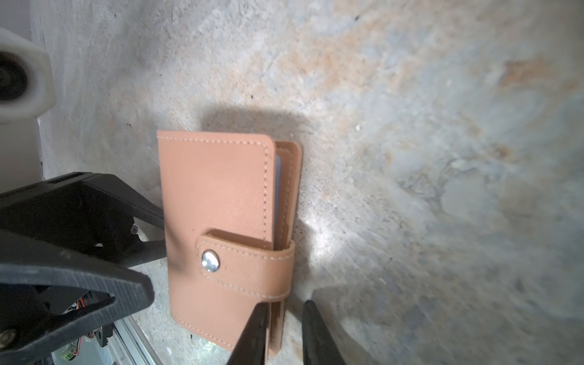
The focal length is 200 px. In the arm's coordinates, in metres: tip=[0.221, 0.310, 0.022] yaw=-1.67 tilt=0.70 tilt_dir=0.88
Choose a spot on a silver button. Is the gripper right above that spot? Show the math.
Silver button: pixel (210, 260)
Going straight down, the gripper lands at: (283, 310)
Error right in the picture ~ -0.025 m
Error up in the picture ~ 0.025 m
Picture right, in the arm's axes = (cos(yaw), sin(yaw)) = (cos(-1.67), sin(-1.67)) = (-0.099, -0.995)
Picture up, in the arm's axes = (-sin(yaw), cos(yaw)) = (0.995, -0.099)
Move = error right * picture right + error up * picture up = -0.025 * (-0.099, -0.995) + 0.025 * (0.995, -0.099) = (0.027, 0.022) m
Target = tip + move = (0.221, 0.310) + (0.027, 0.022) = (0.248, 0.332) m
Distance to move = sqrt(0.027**2 + 0.022**2) = 0.035 m
Lined up (within 0.02 m)? 0.035 >= 0.02, so no
